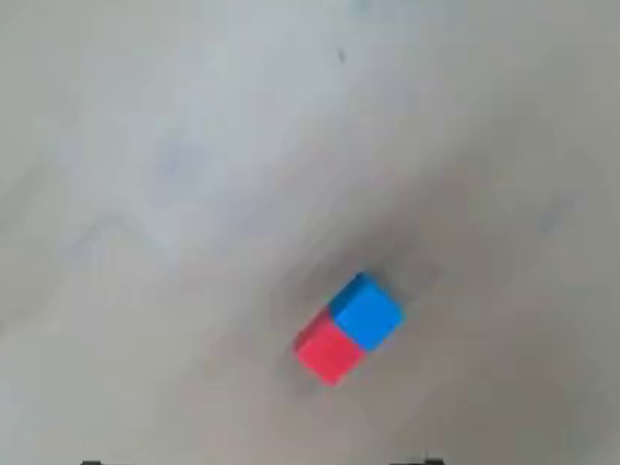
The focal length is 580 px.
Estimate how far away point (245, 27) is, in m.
0.368
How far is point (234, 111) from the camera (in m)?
0.381
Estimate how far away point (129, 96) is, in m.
0.378
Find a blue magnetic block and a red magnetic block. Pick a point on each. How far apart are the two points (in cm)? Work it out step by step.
Blue magnetic block: pixel (364, 309), depth ≈ 38.5 cm
Red magnetic block: pixel (323, 347), depth ≈ 39.1 cm
Offset in the image plane ≈ 3.7 cm
Depth offset = 39.1 - 38.5 = 0.6 cm
Total distance = sqrt(offset in the image plane^2 + depth offset^2) = sqrt(3.7^2 + 0.6^2) = 3.7 cm
